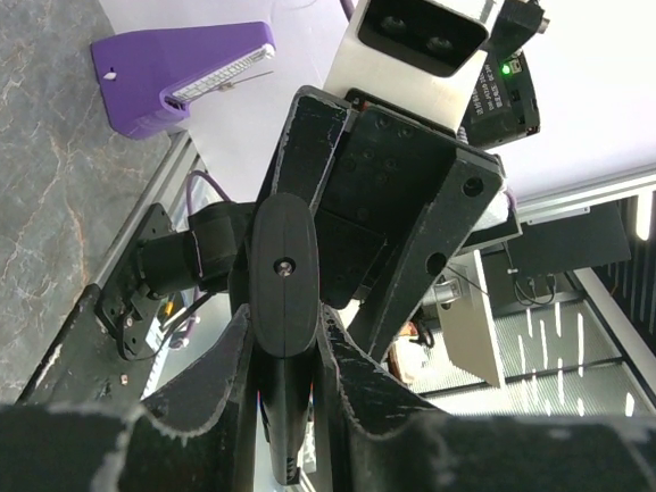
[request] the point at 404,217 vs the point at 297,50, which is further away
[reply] the point at 297,50
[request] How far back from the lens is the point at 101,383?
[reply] 0.419m
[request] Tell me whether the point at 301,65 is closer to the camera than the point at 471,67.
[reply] no
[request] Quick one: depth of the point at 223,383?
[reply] 0.086m
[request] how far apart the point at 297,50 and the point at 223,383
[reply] 0.680m
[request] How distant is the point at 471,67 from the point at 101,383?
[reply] 0.391m
